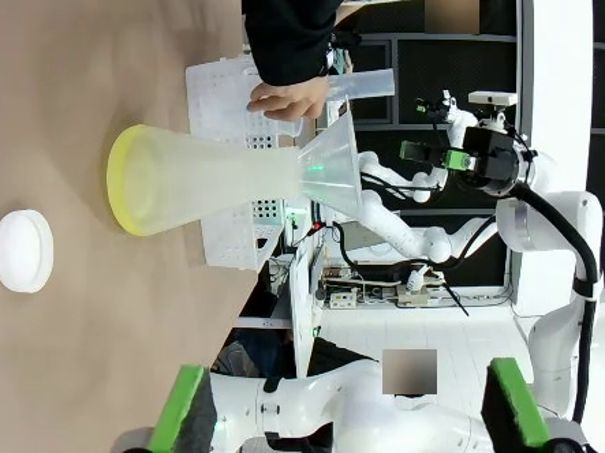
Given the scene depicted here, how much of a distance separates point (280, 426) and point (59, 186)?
2.106 feet

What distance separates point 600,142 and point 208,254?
15.126ft

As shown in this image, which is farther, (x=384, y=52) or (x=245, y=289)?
(x=384, y=52)

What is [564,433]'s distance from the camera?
102mm

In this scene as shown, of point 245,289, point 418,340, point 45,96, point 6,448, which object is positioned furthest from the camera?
point 418,340

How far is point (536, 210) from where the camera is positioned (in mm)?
712

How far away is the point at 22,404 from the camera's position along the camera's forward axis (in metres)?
0.277

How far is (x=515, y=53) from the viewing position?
399.7 centimetres

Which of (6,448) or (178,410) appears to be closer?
(178,410)

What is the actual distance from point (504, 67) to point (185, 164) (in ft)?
14.247

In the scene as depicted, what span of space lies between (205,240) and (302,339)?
5.175ft

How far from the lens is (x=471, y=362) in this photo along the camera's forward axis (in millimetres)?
3999

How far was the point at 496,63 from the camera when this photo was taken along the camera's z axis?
13.302ft

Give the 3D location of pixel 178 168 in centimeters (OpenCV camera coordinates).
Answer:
(-10.7, -5.0, 41.5)

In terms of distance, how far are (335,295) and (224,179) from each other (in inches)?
184.93

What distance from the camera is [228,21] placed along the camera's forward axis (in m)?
0.759

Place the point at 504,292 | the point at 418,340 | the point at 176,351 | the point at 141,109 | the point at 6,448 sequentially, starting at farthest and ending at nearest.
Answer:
1. the point at 504,292
2. the point at 418,340
3. the point at 176,351
4. the point at 141,109
5. the point at 6,448

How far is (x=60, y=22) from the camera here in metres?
0.324

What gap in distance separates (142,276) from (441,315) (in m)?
4.598

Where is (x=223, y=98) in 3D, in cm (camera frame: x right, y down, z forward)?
(-9.9, -15.6, 58.9)

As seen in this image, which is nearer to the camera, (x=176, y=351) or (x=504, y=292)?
(x=176, y=351)

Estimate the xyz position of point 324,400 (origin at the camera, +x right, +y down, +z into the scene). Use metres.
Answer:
(0.036, 0.314, 0.856)

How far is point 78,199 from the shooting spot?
0.365m
